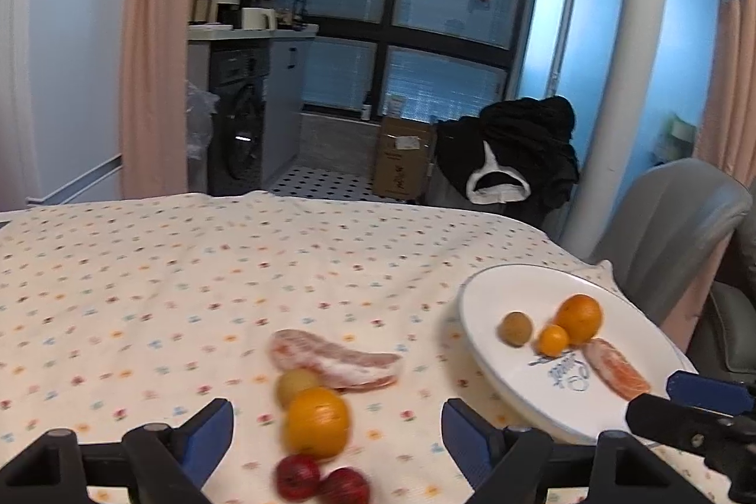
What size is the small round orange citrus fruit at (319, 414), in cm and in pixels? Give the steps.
True size ≈ 3.6 cm
Edge pixels: (311, 455), (325, 388)
Size in the image = √((325 − 311)² + (455 − 388)²) = 68 px
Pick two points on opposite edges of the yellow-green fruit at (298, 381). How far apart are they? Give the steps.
True size ≈ 2.6 cm
Edge pixels: (276, 396), (312, 372)
Size in the image = √((312 − 276)² + (396 − 372)²) = 43 px
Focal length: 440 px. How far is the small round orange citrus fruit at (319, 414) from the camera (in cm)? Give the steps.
Depth = focal length × true size ÷ size in the image = 440 × 3.6 ÷ 68 = 23.3 cm
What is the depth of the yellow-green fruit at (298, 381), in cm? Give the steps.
Depth = focal length × true size ÷ size in the image = 440 × 2.6 ÷ 43 = 26.6 cm
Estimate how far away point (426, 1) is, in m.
2.171
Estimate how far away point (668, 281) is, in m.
0.818
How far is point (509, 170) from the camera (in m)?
1.118
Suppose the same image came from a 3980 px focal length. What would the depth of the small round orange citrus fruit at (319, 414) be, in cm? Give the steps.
Depth = focal length × true size ÷ size in the image = 3980 × 3.6 ÷ 68 = 210.7 cm
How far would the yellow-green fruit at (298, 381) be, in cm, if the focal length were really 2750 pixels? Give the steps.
Depth = focal length × true size ÷ size in the image = 2750 × 2.6 ÷ 43 = 166.3 cm
